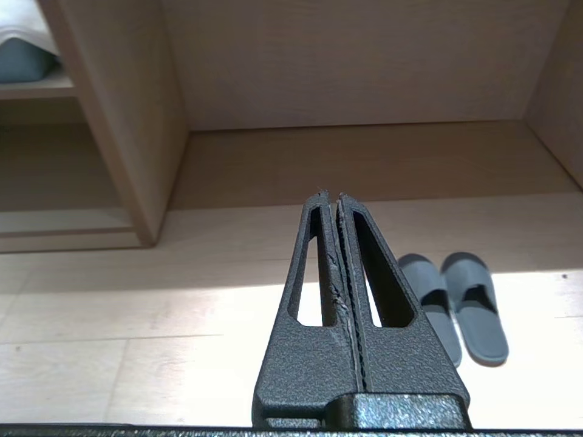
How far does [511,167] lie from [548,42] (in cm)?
39.8

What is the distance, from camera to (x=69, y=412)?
2.358 ft

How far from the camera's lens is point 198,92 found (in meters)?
1.257

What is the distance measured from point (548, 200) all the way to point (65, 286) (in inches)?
49.12

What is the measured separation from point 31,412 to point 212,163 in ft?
2.501

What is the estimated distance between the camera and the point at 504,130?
1277 millimetres

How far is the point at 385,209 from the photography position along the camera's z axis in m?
1.050

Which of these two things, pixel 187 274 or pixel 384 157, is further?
pixel 384 157

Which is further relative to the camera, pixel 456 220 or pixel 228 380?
pixel 456 220

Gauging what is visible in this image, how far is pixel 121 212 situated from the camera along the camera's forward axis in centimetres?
98.3

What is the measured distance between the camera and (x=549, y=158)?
1.165 m

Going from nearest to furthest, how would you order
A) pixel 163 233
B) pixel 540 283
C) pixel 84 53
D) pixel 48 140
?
pixel 84 53 < pixel 540 283 < pixel 163 233 < pixel 48 140

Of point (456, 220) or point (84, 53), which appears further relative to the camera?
point (456, 220)

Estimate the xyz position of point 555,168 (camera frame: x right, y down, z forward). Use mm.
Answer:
(784, -149, 1132)

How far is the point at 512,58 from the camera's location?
1.180m

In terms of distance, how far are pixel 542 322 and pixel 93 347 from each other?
92.8cm

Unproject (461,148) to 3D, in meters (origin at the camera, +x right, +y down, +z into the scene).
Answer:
(0.537, -0.222, 1.219)

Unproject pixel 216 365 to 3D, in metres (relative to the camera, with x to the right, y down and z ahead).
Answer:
(-0.146, 0.286, 0.770)

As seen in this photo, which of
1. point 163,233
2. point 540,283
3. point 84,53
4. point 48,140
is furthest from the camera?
point 48,140

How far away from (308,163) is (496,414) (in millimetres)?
798

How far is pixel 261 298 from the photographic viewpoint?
875 millimetres

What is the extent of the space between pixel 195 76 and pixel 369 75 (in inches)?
21.33

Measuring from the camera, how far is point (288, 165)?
1201 mm
